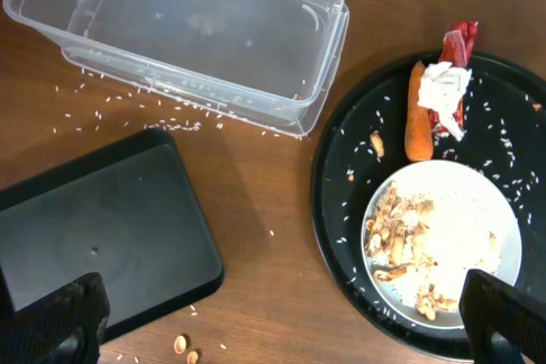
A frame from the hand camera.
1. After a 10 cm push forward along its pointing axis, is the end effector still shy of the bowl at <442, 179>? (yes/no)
Yes
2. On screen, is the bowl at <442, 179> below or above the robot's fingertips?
In the image, the bowl at <442, 179> is above the robot's fingertips.
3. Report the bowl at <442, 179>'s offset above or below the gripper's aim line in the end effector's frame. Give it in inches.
You'd move 5 in down.
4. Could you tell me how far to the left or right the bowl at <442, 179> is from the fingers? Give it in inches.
Estimate: 7 in right.
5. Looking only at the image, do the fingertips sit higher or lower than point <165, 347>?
The fingertips are higher in the image.
